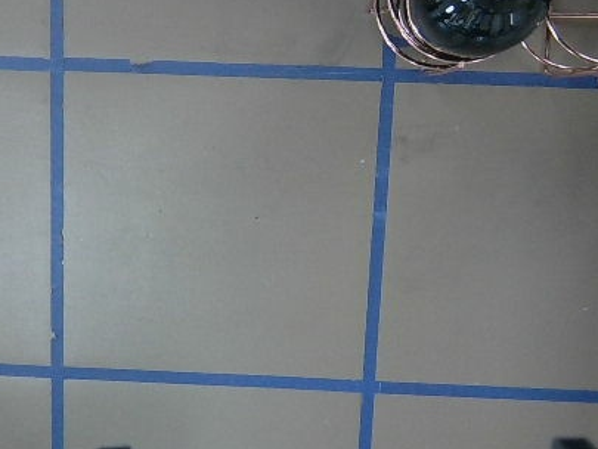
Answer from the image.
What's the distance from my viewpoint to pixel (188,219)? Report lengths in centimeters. 51.9 cm from the camera.
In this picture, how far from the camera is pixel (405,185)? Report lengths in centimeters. The depth is 51.1 cm.
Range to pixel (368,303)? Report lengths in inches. The depth is 20.8 in.
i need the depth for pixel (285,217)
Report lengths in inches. Looks like 20.4 in.
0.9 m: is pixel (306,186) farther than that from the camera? No.
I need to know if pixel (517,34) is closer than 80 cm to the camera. Yes.
